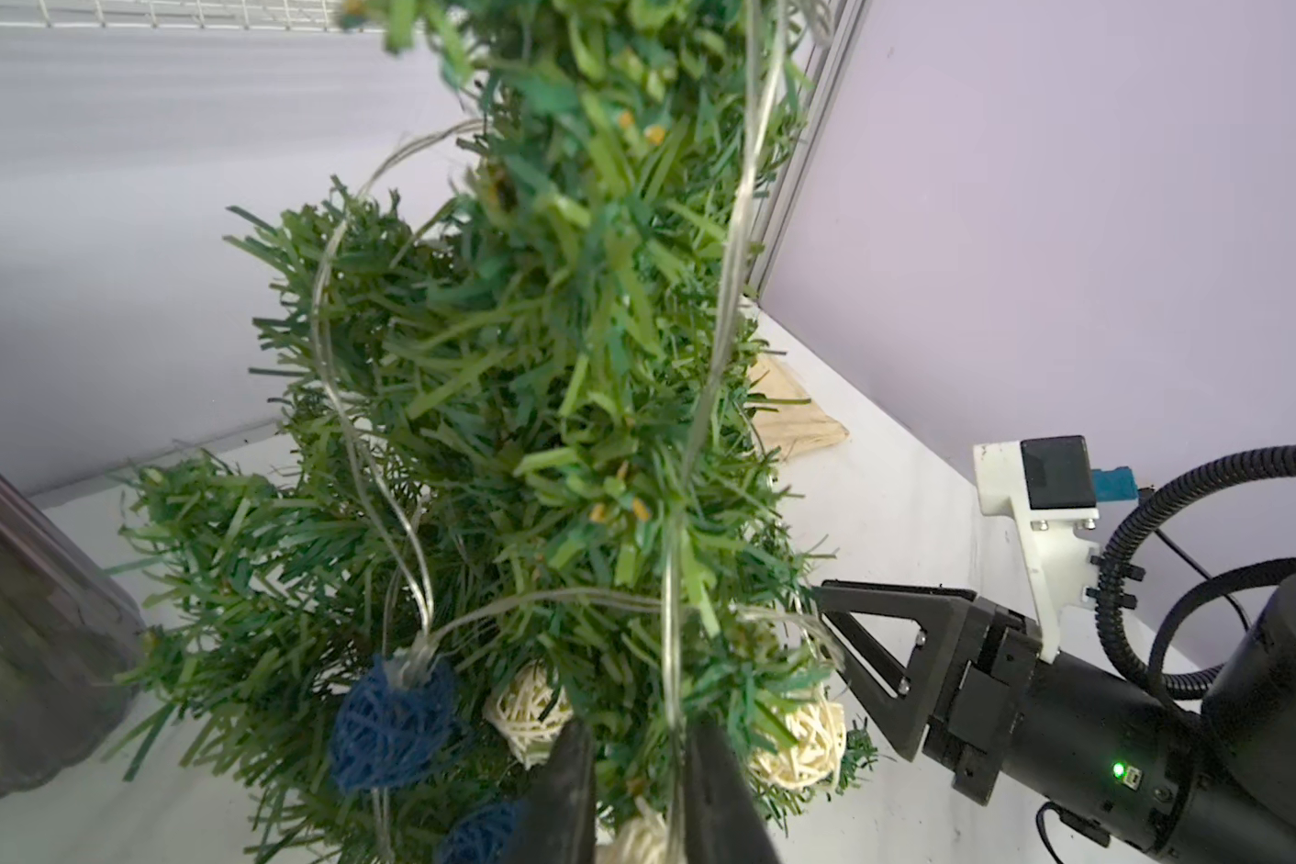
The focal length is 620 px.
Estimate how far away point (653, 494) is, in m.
0.093
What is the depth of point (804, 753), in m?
0.167
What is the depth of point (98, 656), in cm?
30.3
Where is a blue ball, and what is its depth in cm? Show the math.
Pixel: (392, 725)
Edges: (335, 723), (451, 730)
Apparent span = sqrt((451 - 335)**2 + (730 - 723)**2) = 116 px
Physical span ~ 2.5 cm
Depth = focal length * physical span / apparent span = 620 * 2.5 / 116 = 13.4 cm
